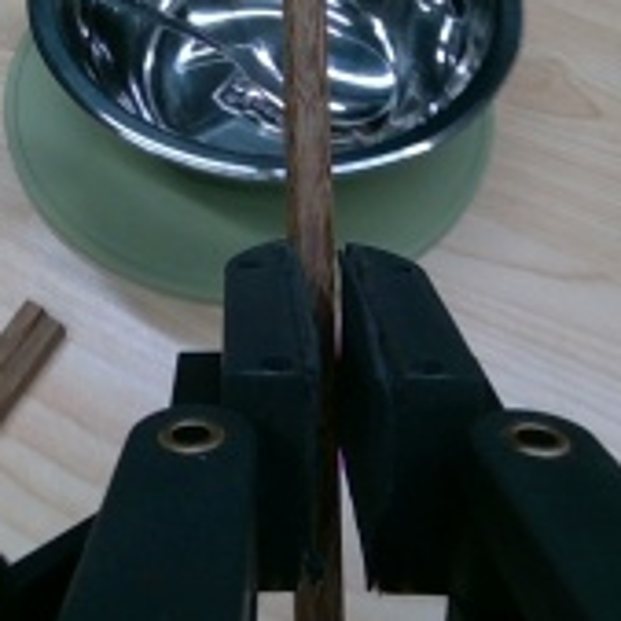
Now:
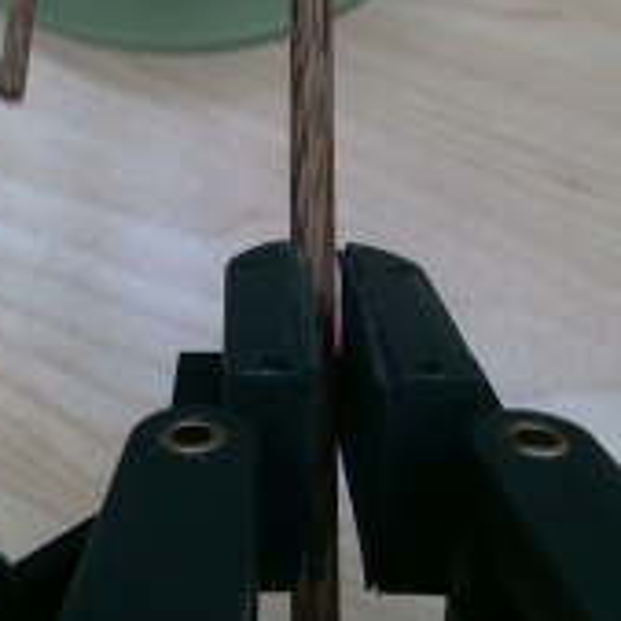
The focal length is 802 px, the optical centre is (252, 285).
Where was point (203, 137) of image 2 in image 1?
hidden
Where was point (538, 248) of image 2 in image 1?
hidden
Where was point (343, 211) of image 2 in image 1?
hidden
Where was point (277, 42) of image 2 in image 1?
hidden
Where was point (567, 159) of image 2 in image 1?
[607, 435]
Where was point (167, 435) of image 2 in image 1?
on the gripper
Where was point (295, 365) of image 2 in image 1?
on the gripper
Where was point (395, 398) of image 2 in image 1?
on the gripper
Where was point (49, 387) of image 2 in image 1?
out of view
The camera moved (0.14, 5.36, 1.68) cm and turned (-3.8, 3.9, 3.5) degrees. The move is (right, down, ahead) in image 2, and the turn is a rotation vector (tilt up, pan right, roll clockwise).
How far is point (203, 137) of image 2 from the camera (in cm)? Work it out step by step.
Match in image 1: hidden, so can't triangulate
Depth by eye ≈ 20.3 cm
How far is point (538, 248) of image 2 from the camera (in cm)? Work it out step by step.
Match in image 1: hidden, so can't triangulate
Depth by eye ≈ 19.6 cm
